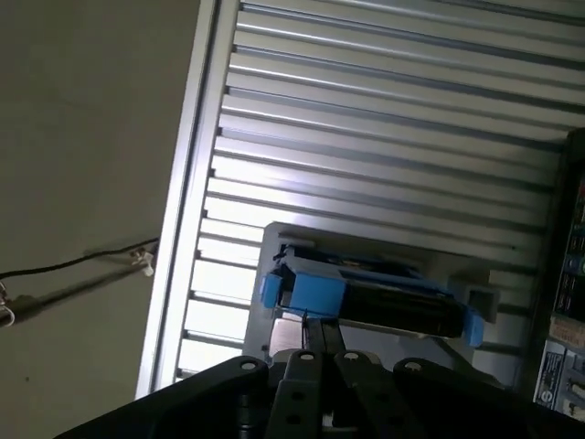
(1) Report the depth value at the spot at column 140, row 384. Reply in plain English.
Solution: In this image, the depth of the spot at column 140, row 384 is roughly 349 mm.
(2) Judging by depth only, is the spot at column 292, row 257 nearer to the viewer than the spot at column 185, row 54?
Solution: yes
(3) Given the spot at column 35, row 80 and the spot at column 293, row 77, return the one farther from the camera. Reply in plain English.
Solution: Depth comparison of the spot at column 35, row 80 and the spot at column 293, row 77: the farther is the spot at column 35, row 80.
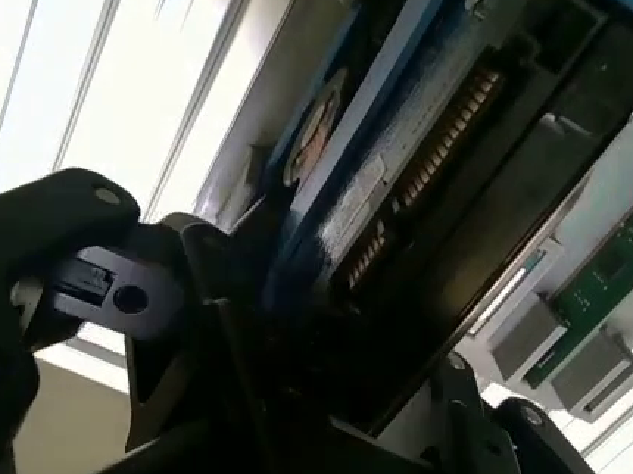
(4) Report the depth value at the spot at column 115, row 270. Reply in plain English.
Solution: In this image, the depth of the spot at column 115, row 270 is roughly 99 mm.
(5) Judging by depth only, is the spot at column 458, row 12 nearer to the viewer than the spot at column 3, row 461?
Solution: no
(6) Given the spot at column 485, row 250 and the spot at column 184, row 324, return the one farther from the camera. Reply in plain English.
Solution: Depth comparison of the spot at column 485, row 250 and the spot at column 184, row 324: the farther is the spot at column 184, row 324.
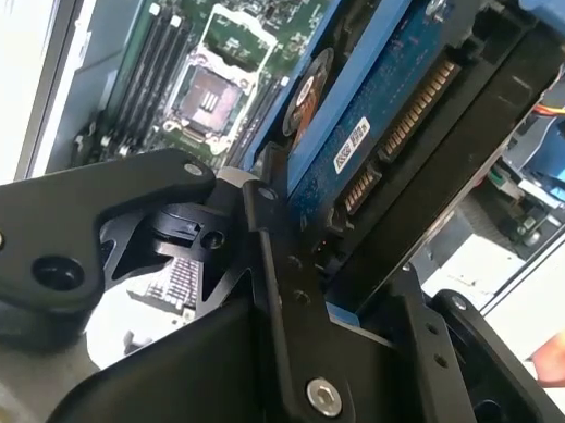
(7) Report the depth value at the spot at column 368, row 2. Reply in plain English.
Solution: In this image, the depth of the spot at column 368, row 2 is roughly 142 mm.
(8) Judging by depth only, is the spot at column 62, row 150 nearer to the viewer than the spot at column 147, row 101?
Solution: yes
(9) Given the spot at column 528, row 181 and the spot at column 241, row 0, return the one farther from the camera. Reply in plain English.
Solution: Depth comparison of the spot at column 528, row 181 and the spot at column 241, row 0: the farther is the spot at column 241, row 0.
